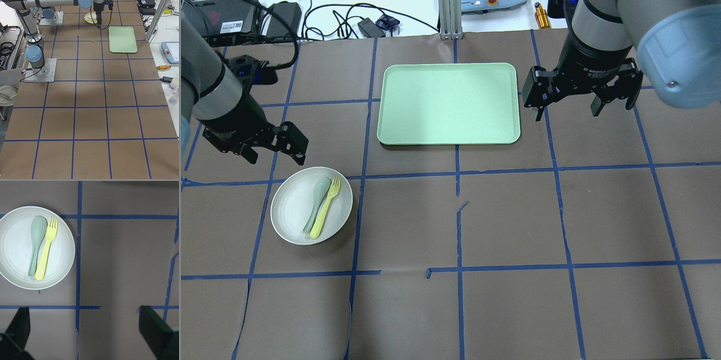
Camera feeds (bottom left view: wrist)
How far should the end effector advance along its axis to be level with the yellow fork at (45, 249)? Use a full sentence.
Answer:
Moving straight along its axis, the tool tip reaches the level of the yellow fork at (45, 249) after 286 millimetres.
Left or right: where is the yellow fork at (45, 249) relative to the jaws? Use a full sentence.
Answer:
To reach the yellow fork at (45, 249), the hand has to go left.
